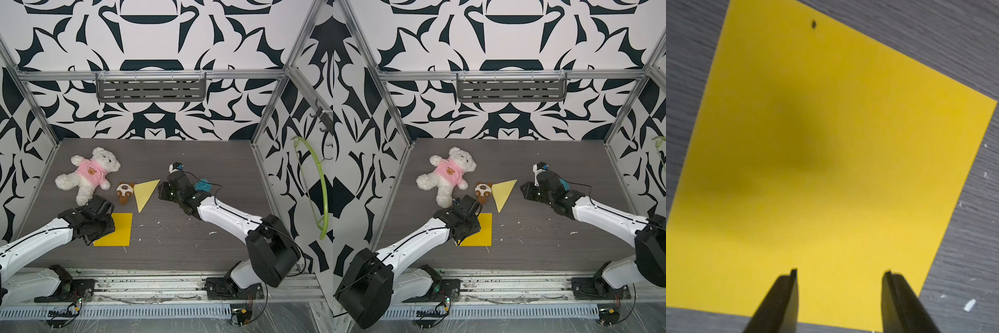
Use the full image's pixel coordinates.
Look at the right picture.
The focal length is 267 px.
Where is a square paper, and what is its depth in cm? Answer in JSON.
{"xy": [818, 160], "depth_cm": 13.0}
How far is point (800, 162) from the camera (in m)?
0.128
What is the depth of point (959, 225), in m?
0.161
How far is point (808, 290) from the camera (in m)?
0.142
